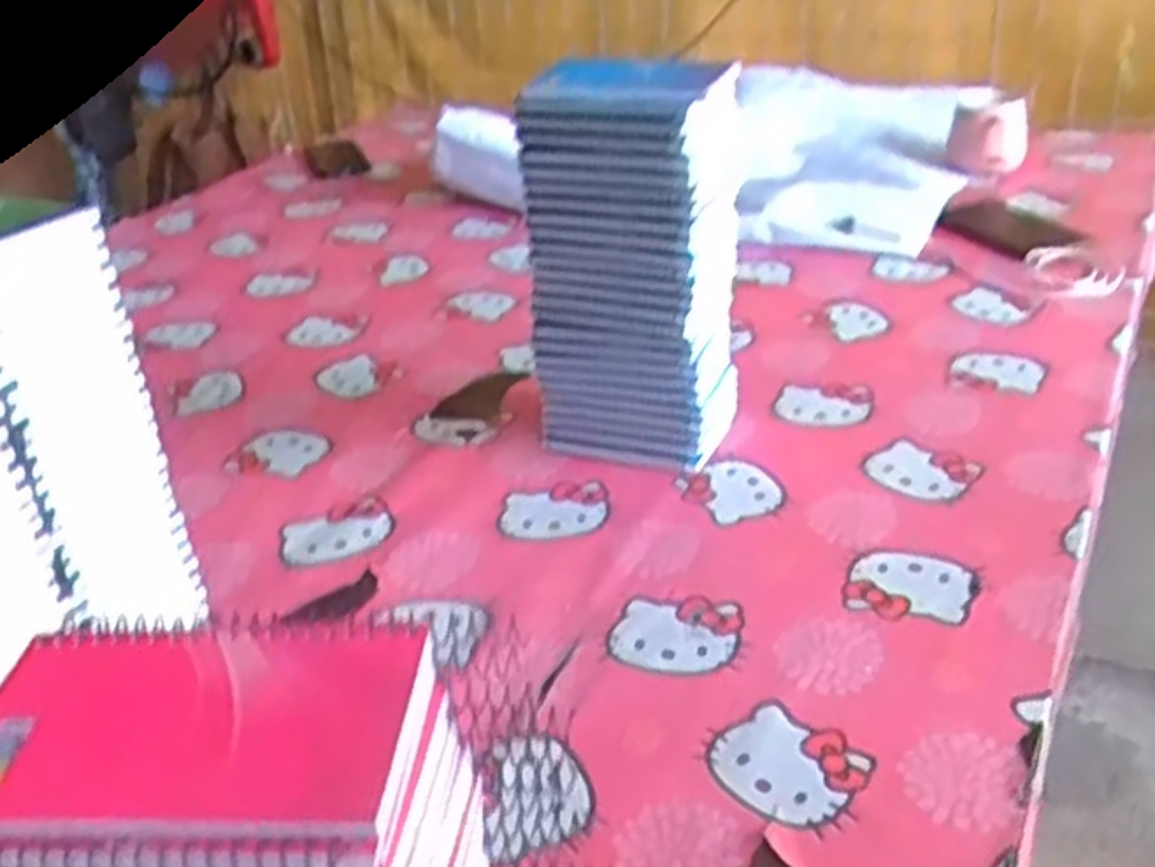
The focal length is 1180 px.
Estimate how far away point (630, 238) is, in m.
0.806
